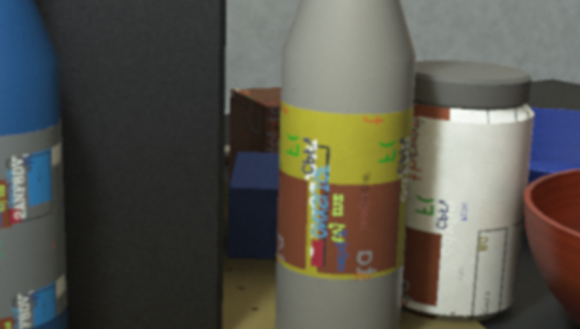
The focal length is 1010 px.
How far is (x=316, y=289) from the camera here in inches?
17.75

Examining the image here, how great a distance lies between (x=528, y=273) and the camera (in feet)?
1.92

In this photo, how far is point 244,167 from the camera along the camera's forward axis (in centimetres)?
62.5

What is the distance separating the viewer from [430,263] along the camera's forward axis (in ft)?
1.62

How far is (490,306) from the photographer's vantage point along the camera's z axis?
0.50 metres

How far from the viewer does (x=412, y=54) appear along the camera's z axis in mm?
440
